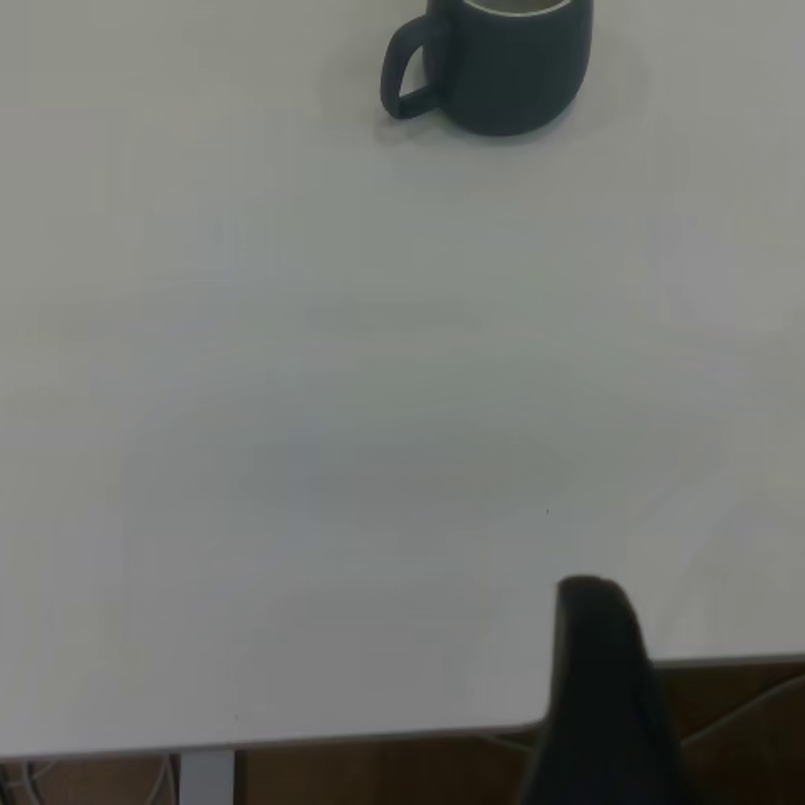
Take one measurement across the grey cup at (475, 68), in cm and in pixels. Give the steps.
Physical size ≈ 11.5 cm
Edges: (381, 68), (586, 68)
Apparent size = 586 - 381 = 205 px
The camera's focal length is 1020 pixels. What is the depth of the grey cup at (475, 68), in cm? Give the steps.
Distance from the camera = focal length · physical size / apparent size = 1020 · 11.5 / 205 = 57.2 cm
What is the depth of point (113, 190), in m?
0.579
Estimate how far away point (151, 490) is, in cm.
50.6
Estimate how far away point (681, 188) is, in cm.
58.2
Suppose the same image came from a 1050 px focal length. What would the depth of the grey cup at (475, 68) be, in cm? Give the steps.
Distance from the camera = focal length · physical size / apparent size = 1050 · 11.5 / 205 = 58.9 cm
